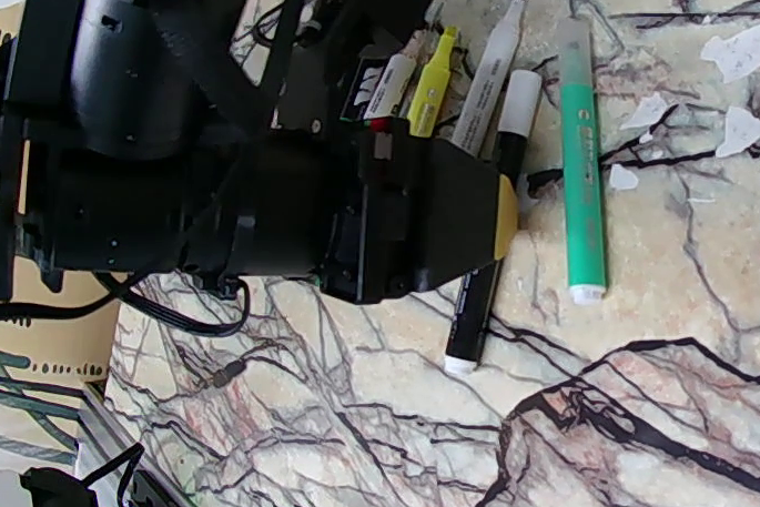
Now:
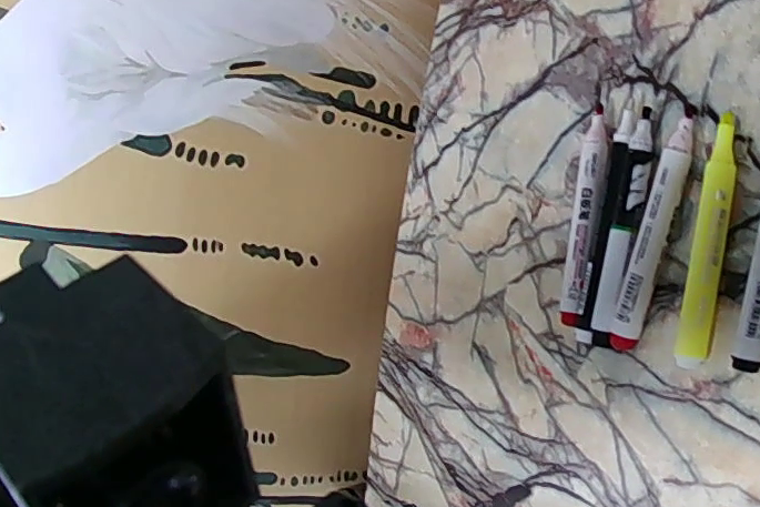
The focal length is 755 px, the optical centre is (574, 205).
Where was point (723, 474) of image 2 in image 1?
[406, 340]
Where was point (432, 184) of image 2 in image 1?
hidden
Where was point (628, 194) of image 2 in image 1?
[357, 92]
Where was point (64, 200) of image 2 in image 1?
out of view
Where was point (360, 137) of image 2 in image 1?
hidden
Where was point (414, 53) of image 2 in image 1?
out of view
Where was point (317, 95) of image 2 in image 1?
out of view
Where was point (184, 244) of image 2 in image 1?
out of view
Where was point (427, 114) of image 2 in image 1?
hidden
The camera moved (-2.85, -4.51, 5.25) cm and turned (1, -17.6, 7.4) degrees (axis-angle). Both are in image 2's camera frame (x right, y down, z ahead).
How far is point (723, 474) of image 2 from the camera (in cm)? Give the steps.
In image 1: (406, 340)
Lens distortion: too large to triangulate
Depth by eye: about 32.3 cm
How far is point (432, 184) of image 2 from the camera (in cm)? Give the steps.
In image 1: hidden, so can't triangulate
Depth by eye: about 64.8 cm
